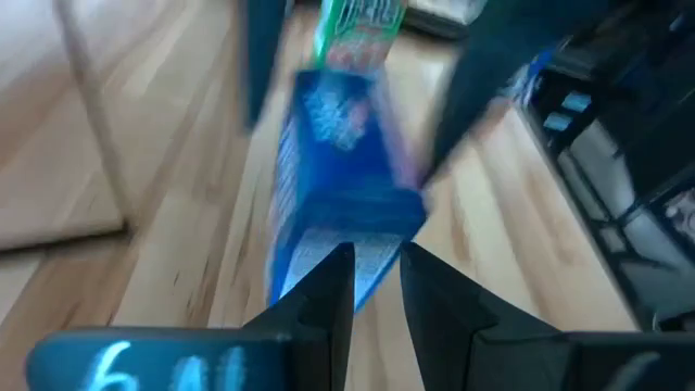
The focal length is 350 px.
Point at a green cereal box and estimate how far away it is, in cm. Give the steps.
Location: (358, 22)
Opposite edges: (315, 35), (395, 35)
Size in the image = 395 − 315 = 80 px
Actual size ≈ 8.4 cm
Depth = focal length × actual size / size in the image = 350 × 8.4 / 80 = 36.8 cm
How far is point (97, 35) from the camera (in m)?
0.304
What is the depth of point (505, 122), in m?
0.422
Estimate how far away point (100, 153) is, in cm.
23.0
